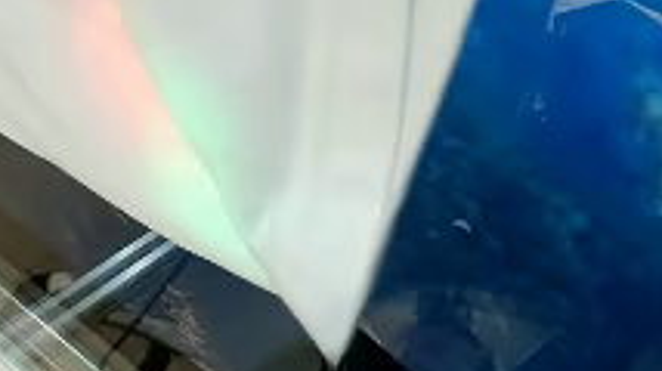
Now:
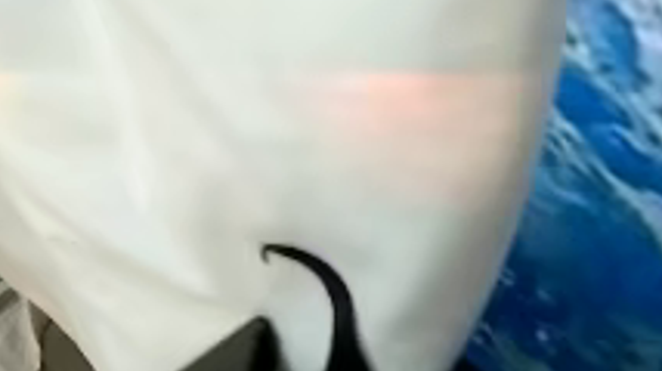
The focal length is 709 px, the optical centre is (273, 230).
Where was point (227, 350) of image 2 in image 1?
on the gripper
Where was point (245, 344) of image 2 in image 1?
on the gripper
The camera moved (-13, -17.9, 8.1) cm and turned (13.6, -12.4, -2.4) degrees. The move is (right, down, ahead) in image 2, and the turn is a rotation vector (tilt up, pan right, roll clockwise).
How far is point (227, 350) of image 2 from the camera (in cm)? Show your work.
Match in image 1: it moves with the camera, so can't triangulate
Depth by eye: about 14.2 cm
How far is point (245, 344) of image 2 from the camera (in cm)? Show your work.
Match in image 1: it moves with the camera, so can't triangulate
Depth by eye: about 14.6 cm
